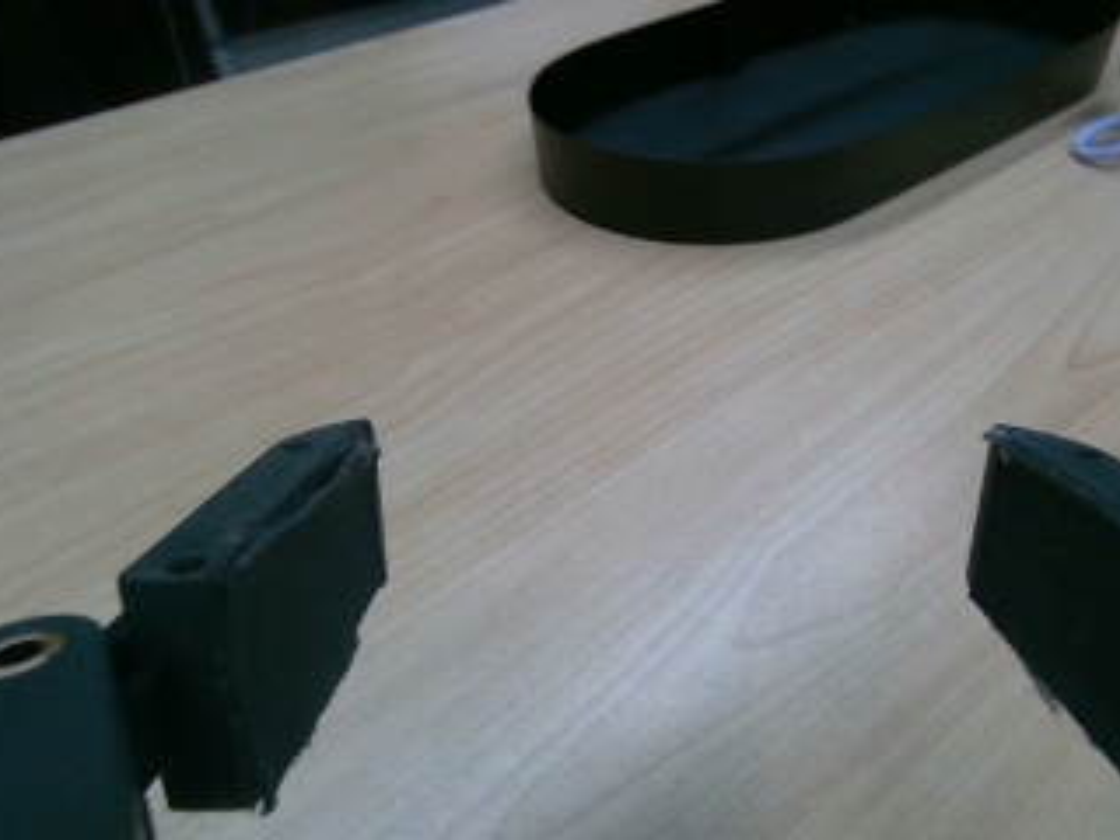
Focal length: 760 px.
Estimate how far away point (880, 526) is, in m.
0.172
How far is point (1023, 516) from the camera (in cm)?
8.4
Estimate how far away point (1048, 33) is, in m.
0.385
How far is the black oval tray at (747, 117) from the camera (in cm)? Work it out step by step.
Actual span ≈ 20.9 cm
Opposite edges: (533, 120), (1037, 120)
Span in the image = 1037 − 533 = 504 px
Depth = focal length × actual span / span in the image = 760 × 20.9 / 504 = 31.5 cm
